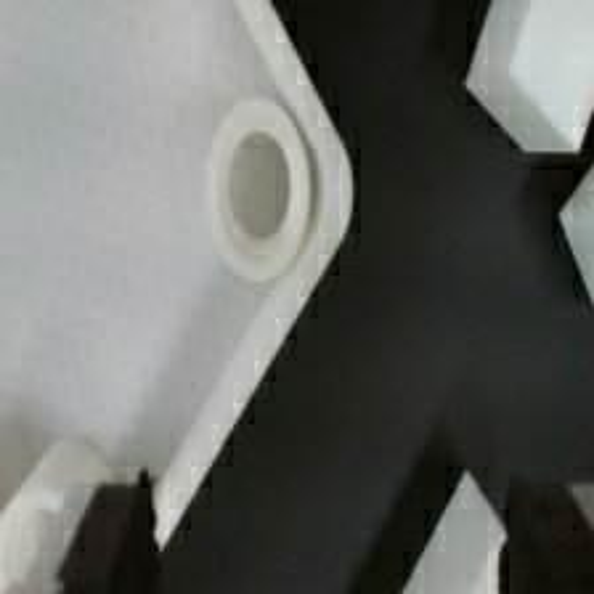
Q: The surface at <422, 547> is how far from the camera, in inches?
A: About 7.3 in.
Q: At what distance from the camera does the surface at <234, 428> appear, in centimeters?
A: I'd estimate 17.0 cm.
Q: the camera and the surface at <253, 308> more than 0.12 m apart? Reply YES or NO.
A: YES
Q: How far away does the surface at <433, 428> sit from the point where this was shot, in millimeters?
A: It's about 180 mm away.
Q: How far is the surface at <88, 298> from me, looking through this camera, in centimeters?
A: Approximately 15.8 cm.
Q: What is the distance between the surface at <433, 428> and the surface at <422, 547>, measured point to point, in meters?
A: About 0.031 m, straight-line.
